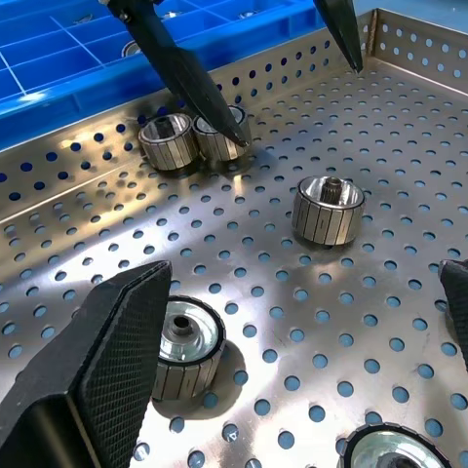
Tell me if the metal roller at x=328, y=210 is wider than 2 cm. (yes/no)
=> Yes
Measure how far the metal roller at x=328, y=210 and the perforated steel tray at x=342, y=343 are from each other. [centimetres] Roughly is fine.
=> Approximately 6 cm
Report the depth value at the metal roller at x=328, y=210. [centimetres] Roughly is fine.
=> Approximately 18 cm
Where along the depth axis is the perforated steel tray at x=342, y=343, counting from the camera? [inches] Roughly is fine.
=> Approximately 7 in
